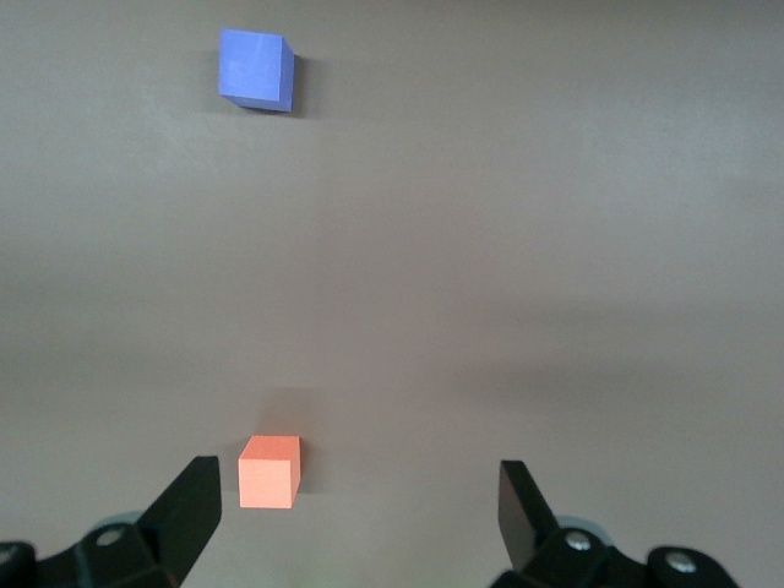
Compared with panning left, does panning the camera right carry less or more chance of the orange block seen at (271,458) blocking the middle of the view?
less
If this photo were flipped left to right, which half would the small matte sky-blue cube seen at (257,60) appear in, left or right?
right
